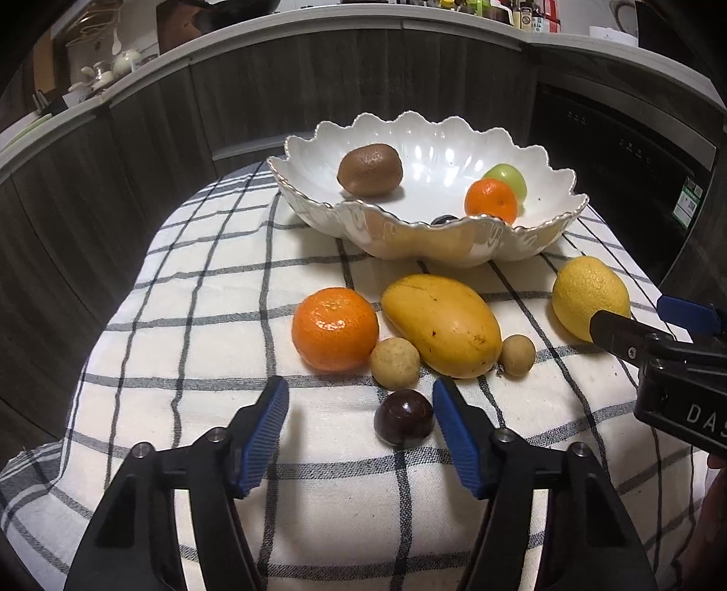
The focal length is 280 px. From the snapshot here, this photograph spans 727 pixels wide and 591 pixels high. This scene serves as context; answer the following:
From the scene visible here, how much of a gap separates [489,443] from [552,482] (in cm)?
2.6

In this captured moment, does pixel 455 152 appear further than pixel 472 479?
Yes

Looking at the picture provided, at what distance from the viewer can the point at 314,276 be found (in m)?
0.201

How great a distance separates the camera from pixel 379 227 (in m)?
0.143

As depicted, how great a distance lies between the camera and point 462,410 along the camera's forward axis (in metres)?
0.088

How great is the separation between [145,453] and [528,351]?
17.2 centimetres

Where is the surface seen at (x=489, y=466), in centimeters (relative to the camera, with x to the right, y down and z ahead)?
(3.6, 4.4, 6.4)

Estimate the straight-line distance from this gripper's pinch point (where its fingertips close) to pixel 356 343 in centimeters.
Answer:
1.9

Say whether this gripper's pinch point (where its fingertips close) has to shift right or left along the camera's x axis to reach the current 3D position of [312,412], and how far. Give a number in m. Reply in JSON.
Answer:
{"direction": "left", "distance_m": 0.024}

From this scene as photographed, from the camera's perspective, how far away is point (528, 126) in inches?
23.68

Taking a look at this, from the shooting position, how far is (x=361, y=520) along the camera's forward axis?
9.7 centimetres

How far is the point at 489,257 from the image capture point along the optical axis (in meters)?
0.154

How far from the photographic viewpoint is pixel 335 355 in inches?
5.19

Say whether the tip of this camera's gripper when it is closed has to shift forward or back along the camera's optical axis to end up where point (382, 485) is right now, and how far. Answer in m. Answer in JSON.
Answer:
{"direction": "back", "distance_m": 0.023}

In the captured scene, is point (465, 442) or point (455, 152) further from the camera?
point (455, 152)

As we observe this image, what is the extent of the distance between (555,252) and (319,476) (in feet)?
0.864

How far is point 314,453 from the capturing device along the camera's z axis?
0.119 metres

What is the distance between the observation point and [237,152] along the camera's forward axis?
0.687m

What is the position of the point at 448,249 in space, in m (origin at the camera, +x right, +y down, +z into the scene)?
(0.049, -0.033, 0.147)

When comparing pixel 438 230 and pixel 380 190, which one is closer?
pixel 438 230

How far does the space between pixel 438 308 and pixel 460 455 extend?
0.074 m

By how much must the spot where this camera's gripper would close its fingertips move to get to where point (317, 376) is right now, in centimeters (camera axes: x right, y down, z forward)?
(-2.3, 0.2, 1.8)

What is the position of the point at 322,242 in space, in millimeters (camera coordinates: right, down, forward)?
(-31, -56, 229)

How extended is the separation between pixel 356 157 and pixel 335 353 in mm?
188

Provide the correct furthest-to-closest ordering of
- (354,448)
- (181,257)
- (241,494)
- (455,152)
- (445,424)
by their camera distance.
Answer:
(455,152)
(181,257)
(354,448)
(445,424)
(241,494)

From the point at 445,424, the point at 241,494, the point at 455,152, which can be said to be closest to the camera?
the point at 241,494

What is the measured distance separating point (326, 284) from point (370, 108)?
688mm
